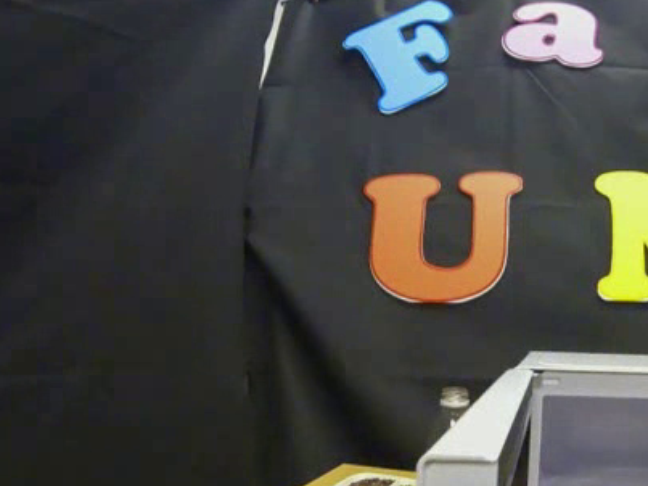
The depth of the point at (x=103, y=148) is 860 millimetres.
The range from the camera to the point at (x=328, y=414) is 931 millimetres.
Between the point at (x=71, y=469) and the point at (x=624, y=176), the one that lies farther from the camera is the point at (x=624, y=176).
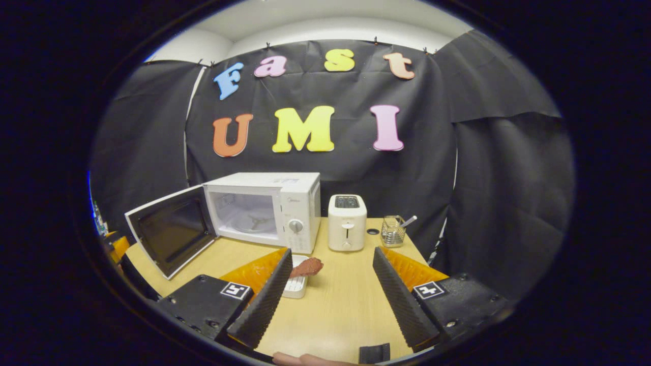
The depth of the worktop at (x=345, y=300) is 299 millimetres.
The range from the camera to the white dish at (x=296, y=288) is 300 millimetres.
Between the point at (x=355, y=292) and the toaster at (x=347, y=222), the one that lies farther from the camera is the toaster at (x=347, y=222).
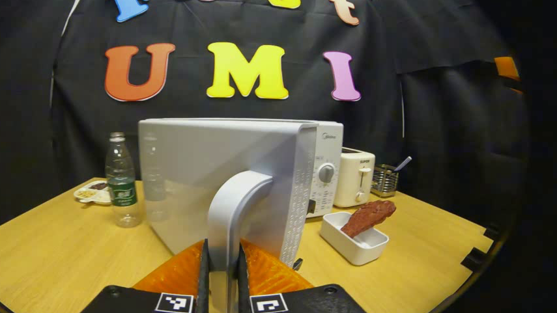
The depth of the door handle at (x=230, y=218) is 108 millimetres.
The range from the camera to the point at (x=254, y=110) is 804 millimetres.
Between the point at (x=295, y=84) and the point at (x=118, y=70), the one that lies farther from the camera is the point at (x=295, y=84).
